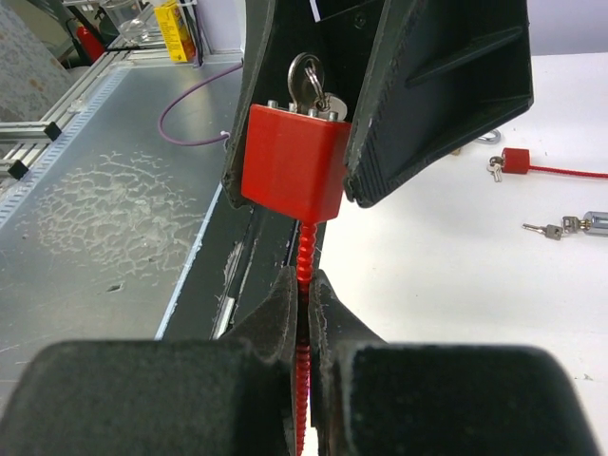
The spot at (453, 160) and the spot at (70, 156): how much farther off is the second one in mm?
Answer: ~132 mm
Is the spot at (384, 332) in excess of 200 mm from the lens? Return a boolean.
Answer: True
How far back from the lens is the spot at (24, 321) in mm?
Answer: ~454 mm
Tell me the distance between the spot at (230, 320) and the spot at (70, 156). I need it in mm.
Answer: ~470 mm
For the log: distance between the spot at (583, 271) and the spot at (384, 332) in mm?
Answer: ~227 mm
